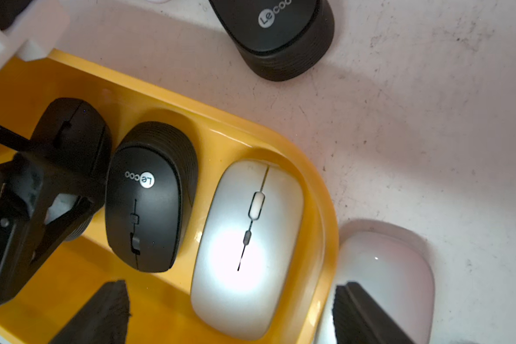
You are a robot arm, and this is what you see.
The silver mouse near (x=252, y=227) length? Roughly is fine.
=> 110 mm, roughly.
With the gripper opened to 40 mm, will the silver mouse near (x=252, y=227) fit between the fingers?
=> No.
